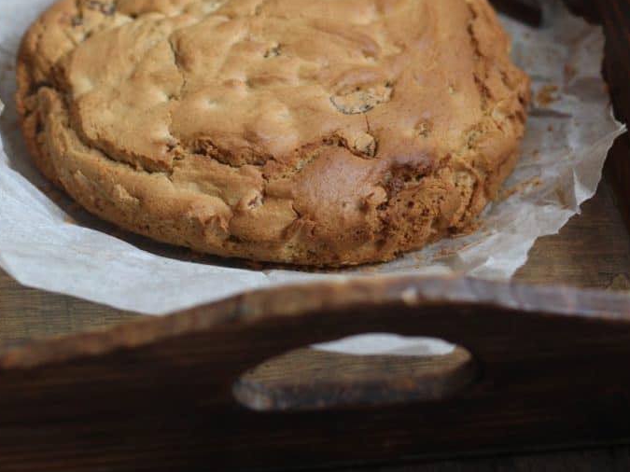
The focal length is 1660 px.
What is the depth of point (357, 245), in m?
0.666
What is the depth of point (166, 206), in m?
0.666
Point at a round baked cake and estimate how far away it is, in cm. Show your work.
Pixel: (273, 95)
Edge pixels: (21, 80), (522, 111)
Size in pixels = √((522 - 21)² + (111 - 80)²) = 502 px
Actual size ≈ 21.0 cm
Depth = focal length × actual size / size in pixels = 1660 × 21.0 / 502 = 69.4 cm
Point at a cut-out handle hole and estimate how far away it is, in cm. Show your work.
Pixel: (356, 376)
Edge pixels: (233, 388), (476, 367)
Size in pixels = √((476 - 233)² + (388 - 367)²) = 244 px
Actual size ≈ 8.9 cm
Depth = focal length × actual size / size in pixels = 1660 × 8.9 / 244 = 60.5 cm
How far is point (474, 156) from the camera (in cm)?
68.7
